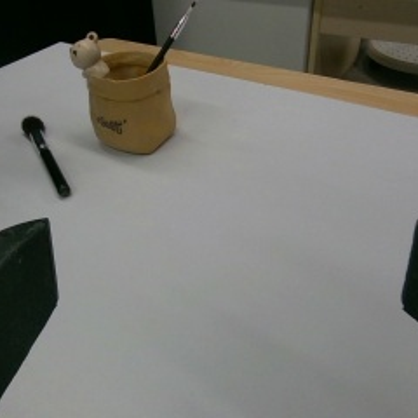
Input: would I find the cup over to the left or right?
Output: left
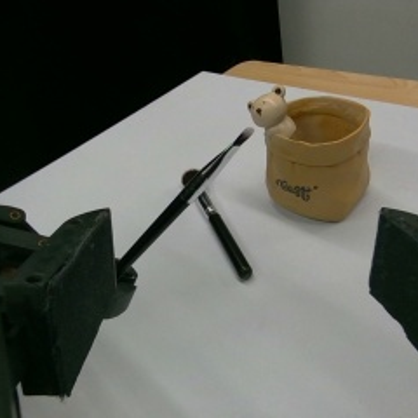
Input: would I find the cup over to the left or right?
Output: right
